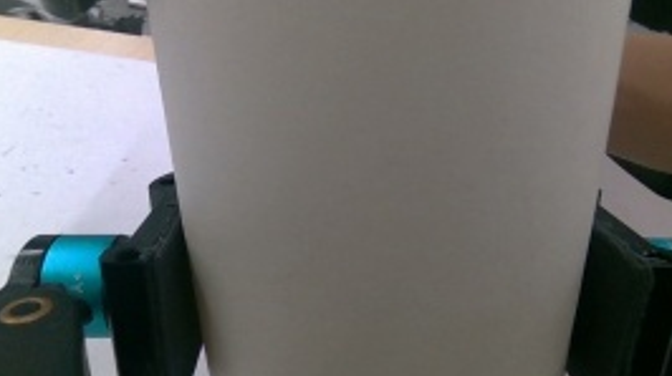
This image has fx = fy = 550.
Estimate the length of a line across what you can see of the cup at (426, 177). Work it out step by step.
True size ≈ 5.6 cm
Edge pixels: (178, 177), (597, 177)
Apparent size = 597 − 178 = 419 px
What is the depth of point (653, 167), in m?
0.32
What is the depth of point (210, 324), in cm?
8.3
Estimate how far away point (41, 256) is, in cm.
8.3
